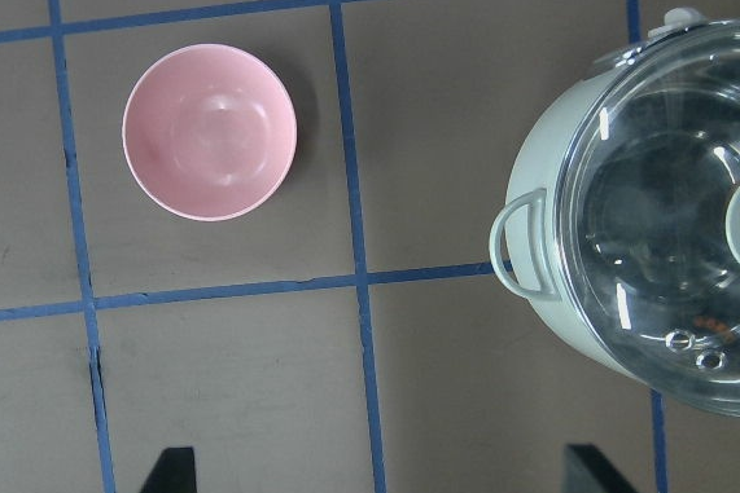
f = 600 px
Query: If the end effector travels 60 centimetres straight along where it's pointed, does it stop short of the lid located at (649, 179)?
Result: no
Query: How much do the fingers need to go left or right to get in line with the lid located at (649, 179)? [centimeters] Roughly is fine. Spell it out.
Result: twenty-three centimetres right
